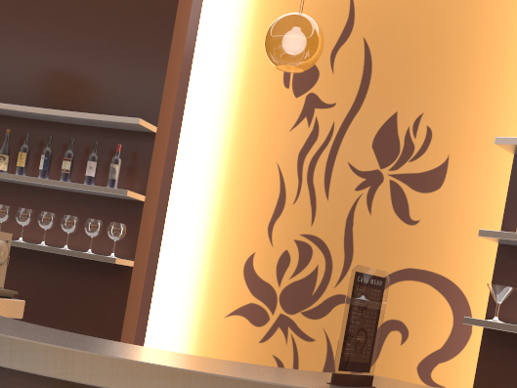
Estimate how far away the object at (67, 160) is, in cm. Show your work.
Edges: (72, 137), (65, 182)
Physical size: about 28.9 cm
Size in pixels = sqrt((72 - 65)^2 + (182 - 137)^2) = 46 px
Focal length: about 870 px
Distance = focal length * physical size / size in pixels = 870 * 28.9 / 46 = 546.6 cm
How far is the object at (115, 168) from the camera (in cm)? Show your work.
Edges: (119, 143), (112, 188)
Physical size: about 28.8 cm
Size in pixels = sqrt((119 - 112)^2 + (188 - 143)^2) = 46 px
Distance = focal length * physical size / size in pixels = 870 * 28.8 / 46 = 544.7 cm
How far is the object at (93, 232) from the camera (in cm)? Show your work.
Edges: (94, 218), (86, 252)
Physical size: about 22.3 cm
Size in pixels = sqrt((94 - 86)^2 + (252 - 218)^2) = 35 px
Distance = focal length * physical size / size in pixels = 870 * 22.3 / 35 = 554.3 cm
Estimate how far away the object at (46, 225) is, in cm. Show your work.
Edges: (49, 211), (40, 244)
Physical size: about 22.1 cm
Size in pixels = sqrt((49 - 40)^2 + (244 - 211)^2) = 34 px
Distance = focal length * physical size / size in pixels = 870 * 22.1 / 34 = 565.5 cm
